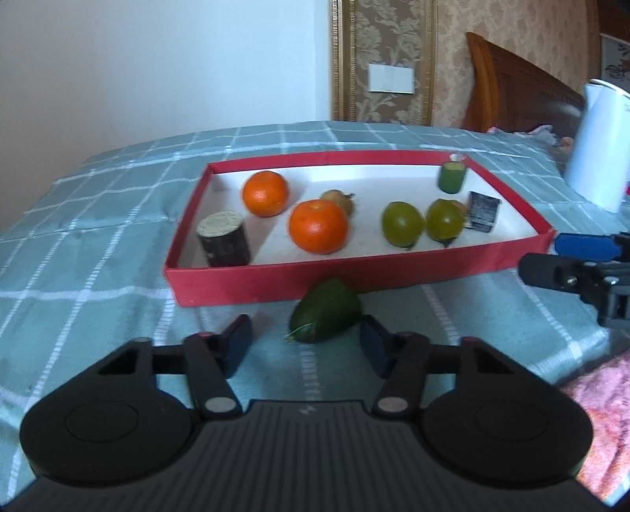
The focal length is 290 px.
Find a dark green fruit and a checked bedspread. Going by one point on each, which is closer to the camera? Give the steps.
Dark green fruit: pixel (325, 311), depth ≈ 15.0 cm
Checked bedspread: pixel (99, 244), depth ≈ 24.2 cm
Depths: 15.0 < 24.2
Closer to the camera: dark green fruit
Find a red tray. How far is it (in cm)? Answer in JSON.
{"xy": [354, 276], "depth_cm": 17.7}
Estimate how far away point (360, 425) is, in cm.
5.4
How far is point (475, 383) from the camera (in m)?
0.06
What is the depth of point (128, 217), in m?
0.28
